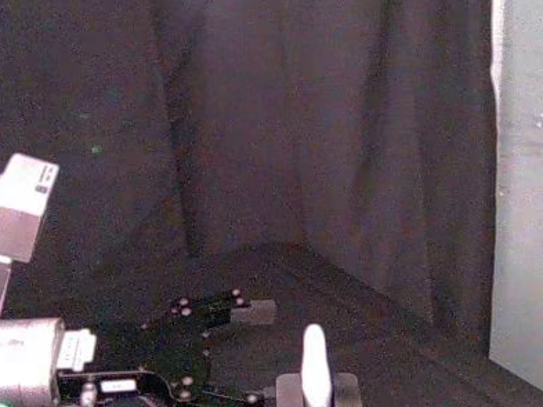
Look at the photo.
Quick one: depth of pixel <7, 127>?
71.8 cm

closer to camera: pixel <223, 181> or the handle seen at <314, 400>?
the handle seen at <314, 400>

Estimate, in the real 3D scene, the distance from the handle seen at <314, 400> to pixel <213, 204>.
72.0 cm

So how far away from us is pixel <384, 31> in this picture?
80.8 cm

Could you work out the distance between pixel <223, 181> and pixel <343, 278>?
24.1 cm

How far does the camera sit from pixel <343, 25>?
79.9 cm

